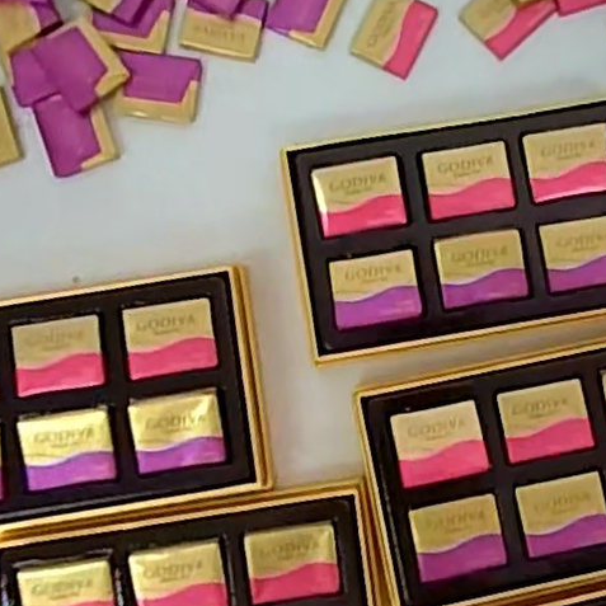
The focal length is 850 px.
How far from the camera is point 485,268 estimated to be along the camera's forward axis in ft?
1.254

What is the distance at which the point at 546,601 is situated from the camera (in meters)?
0.368

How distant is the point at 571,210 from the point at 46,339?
24.6cm

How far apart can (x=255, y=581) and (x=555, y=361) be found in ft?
0.542

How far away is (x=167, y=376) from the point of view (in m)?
0.395

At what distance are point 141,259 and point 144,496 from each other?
115mm

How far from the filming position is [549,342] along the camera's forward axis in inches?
14.92

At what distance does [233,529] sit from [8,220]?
0.614ft

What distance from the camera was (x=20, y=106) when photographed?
44.0 cm

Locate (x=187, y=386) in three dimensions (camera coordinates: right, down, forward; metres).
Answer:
(-0.050, 0.037, 0.392)

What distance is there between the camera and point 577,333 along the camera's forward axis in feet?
1.237

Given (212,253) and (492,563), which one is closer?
(492,563)

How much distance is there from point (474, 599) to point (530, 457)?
0.219ft

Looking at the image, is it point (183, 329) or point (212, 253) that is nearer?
point (183, 329)

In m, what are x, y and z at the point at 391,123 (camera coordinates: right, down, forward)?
(0.045, -0.090, 0.425)

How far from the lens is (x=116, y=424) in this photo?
1.292ft

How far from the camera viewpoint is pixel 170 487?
394 mm

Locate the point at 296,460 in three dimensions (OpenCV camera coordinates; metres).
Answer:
(-0.002, 0.077, 0.421)

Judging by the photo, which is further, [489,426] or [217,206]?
[217,206]

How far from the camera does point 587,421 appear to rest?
373 millimetres

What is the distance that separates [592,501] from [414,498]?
0.080 meters
